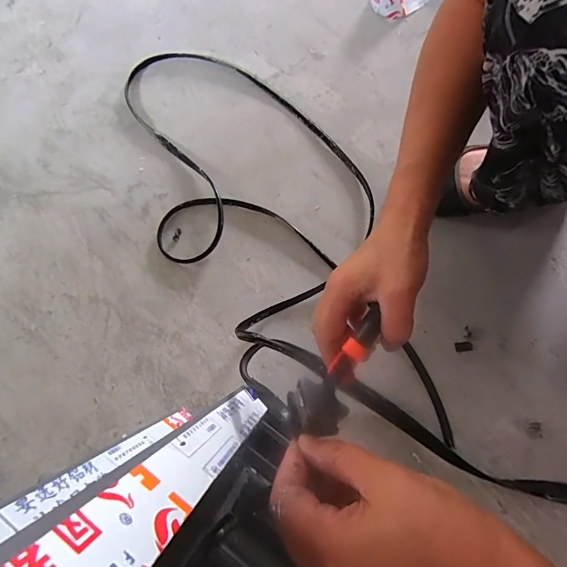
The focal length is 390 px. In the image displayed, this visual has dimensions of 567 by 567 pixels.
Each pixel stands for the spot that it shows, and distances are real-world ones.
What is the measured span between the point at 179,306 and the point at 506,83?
1.397 ft

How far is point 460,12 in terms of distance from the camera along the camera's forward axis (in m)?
0.306

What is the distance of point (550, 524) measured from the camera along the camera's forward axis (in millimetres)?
441

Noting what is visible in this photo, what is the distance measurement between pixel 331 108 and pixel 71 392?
0.527 m

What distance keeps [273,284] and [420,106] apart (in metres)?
0.277

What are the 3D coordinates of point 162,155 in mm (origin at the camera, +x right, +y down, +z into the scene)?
(-177, -187, 561)

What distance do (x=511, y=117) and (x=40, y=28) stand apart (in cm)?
75.0

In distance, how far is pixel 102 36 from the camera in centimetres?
61.8

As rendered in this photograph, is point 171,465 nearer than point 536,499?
Yes

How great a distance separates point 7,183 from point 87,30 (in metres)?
0.287

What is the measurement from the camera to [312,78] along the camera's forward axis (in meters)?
0.587

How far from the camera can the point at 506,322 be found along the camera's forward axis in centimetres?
49.3

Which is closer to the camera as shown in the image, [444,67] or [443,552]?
[443,552]

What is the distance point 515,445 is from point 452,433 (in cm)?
7.4

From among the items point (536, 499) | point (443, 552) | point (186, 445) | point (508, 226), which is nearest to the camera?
point (443, 552)

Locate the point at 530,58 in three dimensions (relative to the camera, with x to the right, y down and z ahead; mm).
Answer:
(111, -101, 167)

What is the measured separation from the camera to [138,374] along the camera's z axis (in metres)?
0.493

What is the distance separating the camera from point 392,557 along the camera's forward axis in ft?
0.596

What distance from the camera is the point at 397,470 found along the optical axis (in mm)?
213

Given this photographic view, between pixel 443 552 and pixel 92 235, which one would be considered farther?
pixel 92 235

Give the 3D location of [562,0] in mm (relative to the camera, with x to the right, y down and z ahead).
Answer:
(105, -107, 139)

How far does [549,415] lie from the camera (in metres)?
0.470

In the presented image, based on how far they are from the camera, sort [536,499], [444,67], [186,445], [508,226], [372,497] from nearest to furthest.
[372,497]
[186,445]
[444,67]
[536,499]
[508,226]
